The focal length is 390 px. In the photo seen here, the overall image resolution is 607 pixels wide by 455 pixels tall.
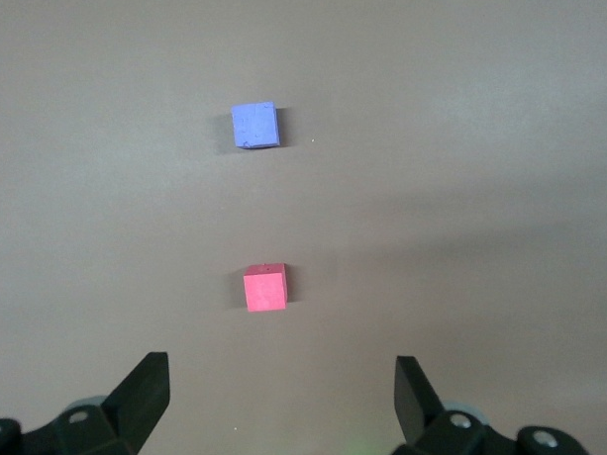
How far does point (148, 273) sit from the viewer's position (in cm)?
64.7

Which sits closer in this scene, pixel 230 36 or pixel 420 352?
pixel 230 36

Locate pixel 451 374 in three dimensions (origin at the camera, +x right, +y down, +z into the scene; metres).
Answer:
(0.263, 0.262, 0.674)

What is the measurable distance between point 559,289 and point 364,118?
446 millimetres

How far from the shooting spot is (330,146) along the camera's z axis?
615mm

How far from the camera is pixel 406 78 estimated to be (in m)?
0.598

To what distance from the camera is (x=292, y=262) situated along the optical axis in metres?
0.644

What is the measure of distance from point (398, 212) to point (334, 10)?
327 millimetres

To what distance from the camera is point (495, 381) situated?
2.220ft

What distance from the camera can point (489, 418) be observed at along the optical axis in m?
0.688

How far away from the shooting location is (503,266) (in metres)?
0.644

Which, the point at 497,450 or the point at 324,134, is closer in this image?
the point at 497,450

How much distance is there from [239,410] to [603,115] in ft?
2.589

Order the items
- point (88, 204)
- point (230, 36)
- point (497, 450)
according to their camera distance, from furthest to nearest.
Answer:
1. point (88, 204)
2. point (230, 36)
3. point (497, 450)

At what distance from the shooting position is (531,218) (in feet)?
2.072

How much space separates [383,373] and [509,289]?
0.262 m

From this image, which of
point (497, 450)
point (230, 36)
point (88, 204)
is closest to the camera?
point (497, 450)

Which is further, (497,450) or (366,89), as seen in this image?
(366,89)

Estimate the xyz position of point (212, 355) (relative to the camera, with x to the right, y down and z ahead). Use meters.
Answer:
(-0.160, 0.225, 0.670)

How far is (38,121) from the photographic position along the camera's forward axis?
60.9 cm

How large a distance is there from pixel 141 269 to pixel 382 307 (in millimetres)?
415

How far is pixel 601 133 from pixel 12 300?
1018 mm

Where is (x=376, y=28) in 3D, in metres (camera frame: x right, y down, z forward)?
(0.112, -0.305, 0.587)
